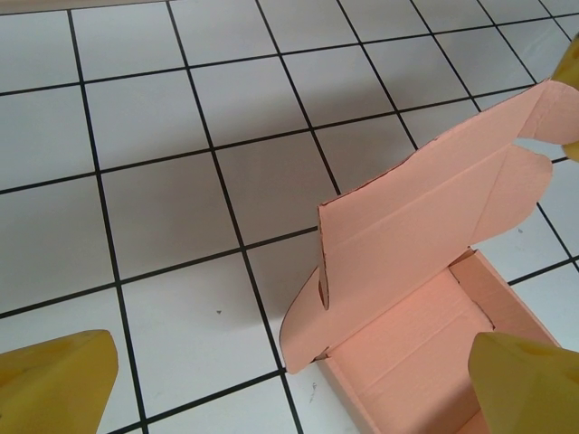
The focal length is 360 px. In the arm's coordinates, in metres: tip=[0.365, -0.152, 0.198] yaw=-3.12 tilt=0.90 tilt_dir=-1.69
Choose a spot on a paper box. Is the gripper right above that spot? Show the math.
Paper box: at (396, 300)
Going straight down, the gripper lands at: (247, 370)
Error right in the image ≈ 0.116 m
Error up in the image ≈ 0.053 m
Image right, in the arm's axes = (cos(yaw), sin(yaw)) = (cos(-3.12), sin(-3.12)) = (-1.000, -0.022)
Image up, in the arm's axes = (-sin(yaw), cos(yaw)) = (0.022, -1.000)
Move = error right × image right + error up × image up = 0.116 × (-1.000, -0.022) + 0.053 × (0.022, -1.000) = (-0.115, -0.056) m
New position = tip + move = (0.365, -0.152) + (-0.115, -0.056) = (0.250, -0.208) m
Length of the move = √((-0.115)² + (-0.056)²) = 0.128 m
Lined up (within 0.02 m)? 0.128 ≥ 0.02, so no
